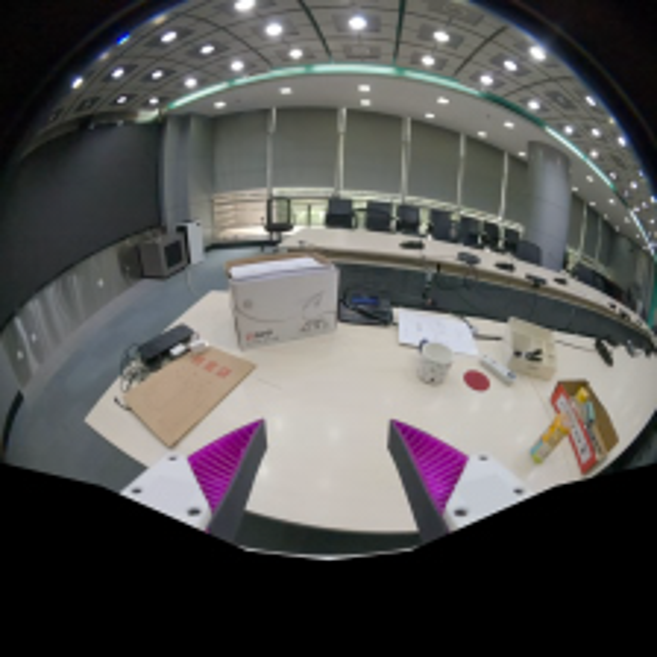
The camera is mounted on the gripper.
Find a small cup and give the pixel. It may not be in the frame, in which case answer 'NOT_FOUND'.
435,362
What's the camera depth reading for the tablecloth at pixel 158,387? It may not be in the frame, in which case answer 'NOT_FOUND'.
NOT_FOUND
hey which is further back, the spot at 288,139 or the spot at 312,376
The spot at 288,139.
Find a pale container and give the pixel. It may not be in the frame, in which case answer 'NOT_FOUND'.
532,344
